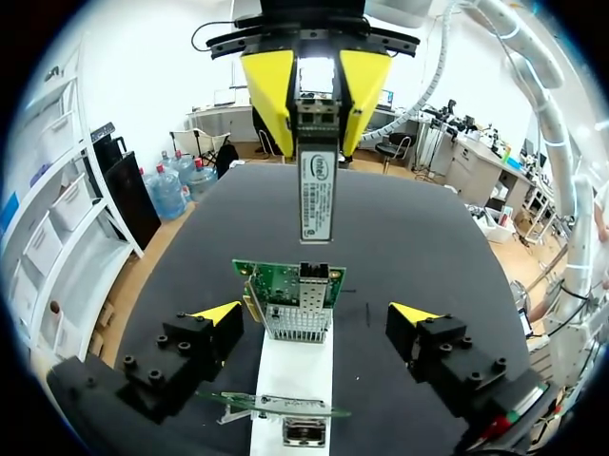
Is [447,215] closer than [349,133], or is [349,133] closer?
[349,133]

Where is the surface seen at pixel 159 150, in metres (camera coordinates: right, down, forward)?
(-1.635, -0.867, 1.515)

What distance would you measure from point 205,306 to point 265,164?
42.4 centimetres

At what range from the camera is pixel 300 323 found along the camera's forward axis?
146mm

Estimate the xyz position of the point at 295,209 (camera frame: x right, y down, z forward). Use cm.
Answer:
(-3.7, -4.5, 39.3)

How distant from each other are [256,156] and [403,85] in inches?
88.55

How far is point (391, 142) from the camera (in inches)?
63.43

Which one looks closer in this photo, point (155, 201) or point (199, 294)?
point (199, 294)

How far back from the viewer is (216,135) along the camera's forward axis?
256.6 cm

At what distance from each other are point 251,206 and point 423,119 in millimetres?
2437

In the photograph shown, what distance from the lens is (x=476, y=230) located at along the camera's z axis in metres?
0.384

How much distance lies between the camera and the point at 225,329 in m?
0.081

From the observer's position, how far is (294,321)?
0.476 feet

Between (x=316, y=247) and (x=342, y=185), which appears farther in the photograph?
(x=342, y=185)

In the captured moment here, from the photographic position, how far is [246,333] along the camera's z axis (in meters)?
0.212

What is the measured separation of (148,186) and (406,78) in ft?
10.352

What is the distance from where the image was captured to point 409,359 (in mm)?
70
